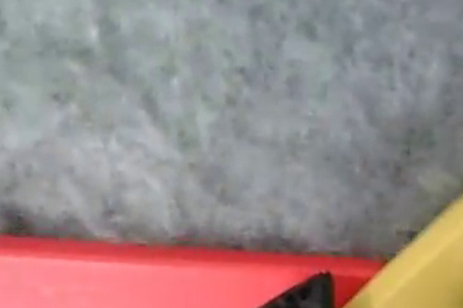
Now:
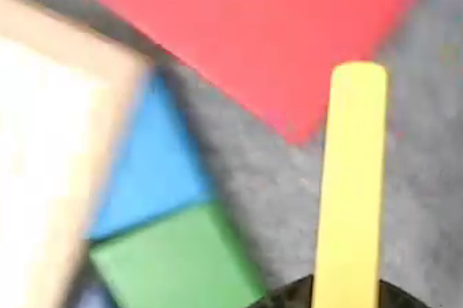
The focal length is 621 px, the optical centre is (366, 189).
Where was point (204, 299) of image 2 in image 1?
out of view
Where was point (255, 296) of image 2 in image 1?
out of view
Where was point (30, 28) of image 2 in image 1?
out of view
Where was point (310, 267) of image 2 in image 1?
out of view
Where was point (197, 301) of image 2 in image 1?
out of view
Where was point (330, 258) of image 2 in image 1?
out of view
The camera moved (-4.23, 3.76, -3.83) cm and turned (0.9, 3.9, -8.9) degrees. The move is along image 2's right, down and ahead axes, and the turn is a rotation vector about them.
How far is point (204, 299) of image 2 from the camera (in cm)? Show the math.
In image 1: out of view, so can't triangulate
Depth by eye ≈ 16.8 cm
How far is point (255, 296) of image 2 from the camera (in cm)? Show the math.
In image 1: out of view, so can't triangulate
Depth by eye ≈ 16.9 cm
